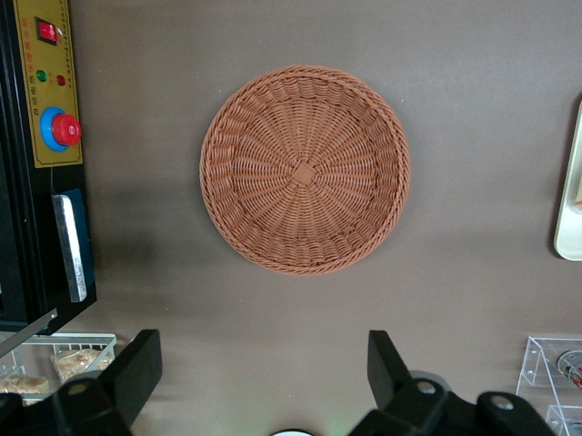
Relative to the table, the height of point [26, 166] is 5.1 in.
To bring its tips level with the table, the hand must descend 15.8 in.
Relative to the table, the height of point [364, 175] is 0.6 in.
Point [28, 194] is 5.3 in above the table.
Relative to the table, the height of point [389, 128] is 2.1 in.
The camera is 21.5 in above the table.
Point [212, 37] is 0.0 in above the table.
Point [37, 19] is 2.8 in above the table.
